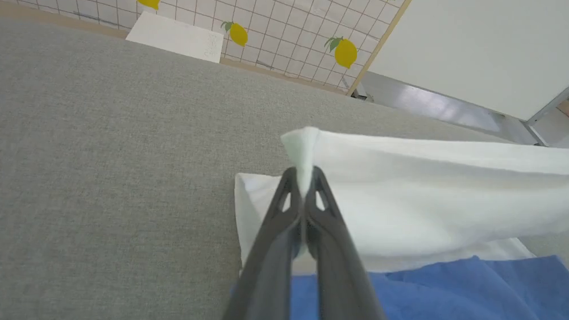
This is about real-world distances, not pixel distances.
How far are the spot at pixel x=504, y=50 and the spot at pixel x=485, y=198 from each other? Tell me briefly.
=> About 128.5 cm.
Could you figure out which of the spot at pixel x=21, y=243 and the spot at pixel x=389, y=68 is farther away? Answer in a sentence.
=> The spot at pixel x=389, y=68, it's more distant.
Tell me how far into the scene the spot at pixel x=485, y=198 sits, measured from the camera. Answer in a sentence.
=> Its depth is about 18.7 cm.
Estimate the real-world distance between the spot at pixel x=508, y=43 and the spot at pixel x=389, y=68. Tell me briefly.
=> About 48.7 cm apart.
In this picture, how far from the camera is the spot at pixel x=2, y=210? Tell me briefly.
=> Maybe 18.7 cm.
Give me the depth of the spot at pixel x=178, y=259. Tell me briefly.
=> Close to 20.3 cm.
